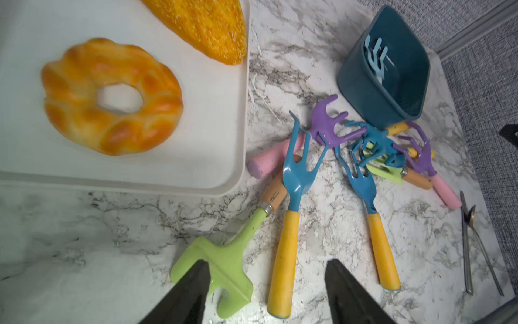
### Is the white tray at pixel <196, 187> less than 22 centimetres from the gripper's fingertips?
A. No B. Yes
B.

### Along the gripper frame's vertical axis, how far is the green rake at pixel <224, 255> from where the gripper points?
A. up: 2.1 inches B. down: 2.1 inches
B.

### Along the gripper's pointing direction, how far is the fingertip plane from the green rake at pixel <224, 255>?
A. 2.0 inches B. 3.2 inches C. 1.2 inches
A.

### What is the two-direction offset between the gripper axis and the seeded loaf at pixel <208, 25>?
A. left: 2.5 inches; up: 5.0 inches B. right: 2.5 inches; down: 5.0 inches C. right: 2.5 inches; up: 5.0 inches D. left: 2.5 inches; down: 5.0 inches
A.

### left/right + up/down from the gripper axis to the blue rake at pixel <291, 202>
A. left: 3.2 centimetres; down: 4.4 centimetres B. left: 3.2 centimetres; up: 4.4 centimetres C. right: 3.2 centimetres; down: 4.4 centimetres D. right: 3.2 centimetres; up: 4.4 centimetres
C.

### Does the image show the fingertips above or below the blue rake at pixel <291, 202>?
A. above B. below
B.

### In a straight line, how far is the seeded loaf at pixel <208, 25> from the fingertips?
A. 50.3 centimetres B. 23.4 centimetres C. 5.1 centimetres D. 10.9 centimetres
B.

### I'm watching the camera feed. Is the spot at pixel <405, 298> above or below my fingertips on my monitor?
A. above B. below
B.

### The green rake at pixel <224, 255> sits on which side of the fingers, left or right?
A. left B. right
A.

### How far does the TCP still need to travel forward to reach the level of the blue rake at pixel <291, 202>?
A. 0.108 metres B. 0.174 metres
A.

